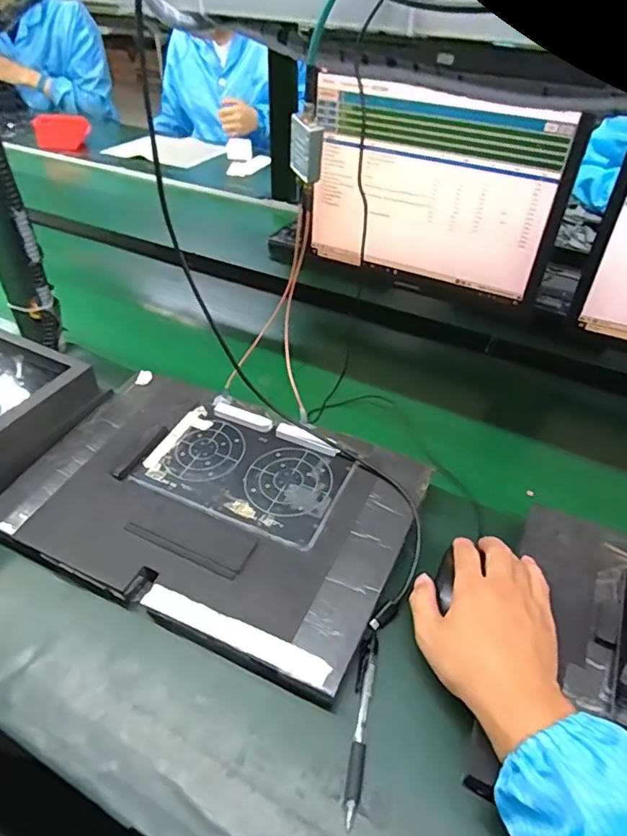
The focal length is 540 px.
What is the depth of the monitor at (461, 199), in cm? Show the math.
Opposite edges: (318, 112), (569, 155)
True size: about 34.9 cm
Size in the image = sqrt((569 - 318)^2 + (155 - 112)^2) = 255 px
Depth = focal length * true size / size in the image = 540 * 34.9 / 255 = 73.9 cm
